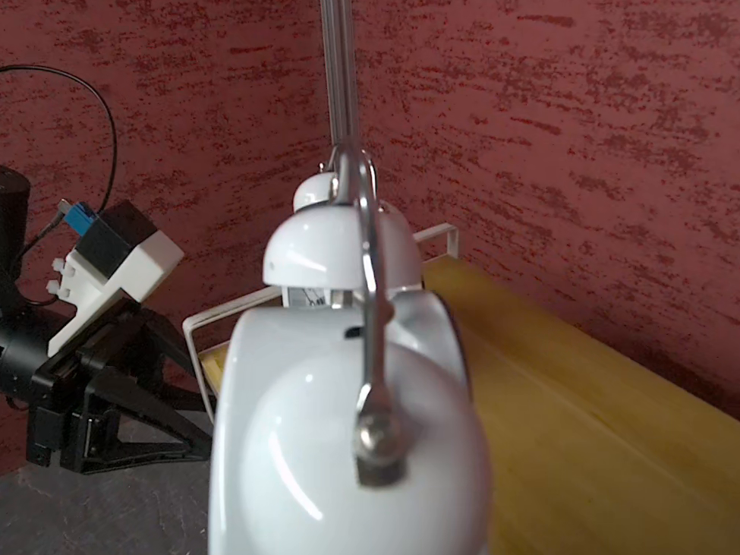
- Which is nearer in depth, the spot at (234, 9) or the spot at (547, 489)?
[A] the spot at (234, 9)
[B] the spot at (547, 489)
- B
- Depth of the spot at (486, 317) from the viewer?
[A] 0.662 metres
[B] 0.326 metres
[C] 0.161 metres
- B
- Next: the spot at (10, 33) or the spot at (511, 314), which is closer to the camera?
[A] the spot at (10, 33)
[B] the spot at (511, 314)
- B
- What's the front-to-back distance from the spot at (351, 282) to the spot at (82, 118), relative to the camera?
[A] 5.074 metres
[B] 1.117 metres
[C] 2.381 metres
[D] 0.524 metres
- D
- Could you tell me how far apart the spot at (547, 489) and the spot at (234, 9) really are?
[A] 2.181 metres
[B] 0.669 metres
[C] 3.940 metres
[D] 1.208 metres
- B
